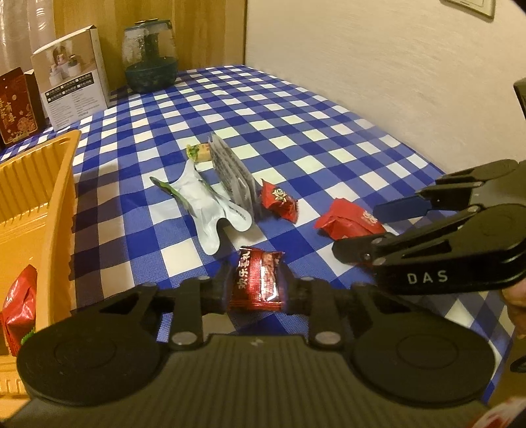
Sweeping your gaze down the frame from its upper edge, which would you notice first, the dark red snack packet @ (257, 281) or the yellow-green candy @ (199, 152)? The yellow-green candy
Cropping away the upper part of the picture bit by bit, which of the yellow-green candy @ (199, 152) or the dark red snack packet @ (257, 281) is the last to remain? The dark red snack packet
If this photo were flipped top-to-bottom, which side of the yellow-green candy @ (199, 152) would the small red candy @ (279, 199) be on: left or right? Right
In image pixel coordinates, with x growing rightward, does the small red candy @ (279, 199) have a larger x value than the yellow-green candy @ (199, 152)? Yes
